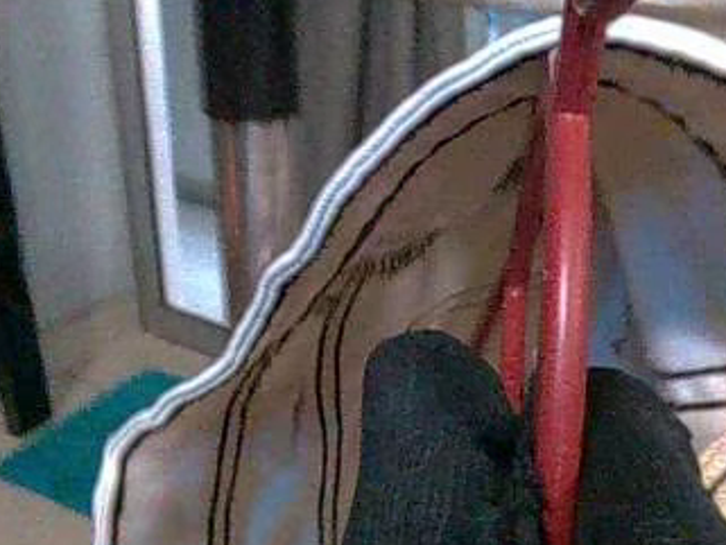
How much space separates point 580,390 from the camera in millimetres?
72

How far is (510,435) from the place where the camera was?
74 mm

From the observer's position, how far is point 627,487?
6.7 cm

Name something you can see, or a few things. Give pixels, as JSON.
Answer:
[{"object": "red wire hanger", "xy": [593, 75]}]

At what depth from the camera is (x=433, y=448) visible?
7.0 centimetres

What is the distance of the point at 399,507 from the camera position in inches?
2.55

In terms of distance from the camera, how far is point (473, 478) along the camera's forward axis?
0.222 feet

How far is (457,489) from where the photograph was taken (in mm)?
67
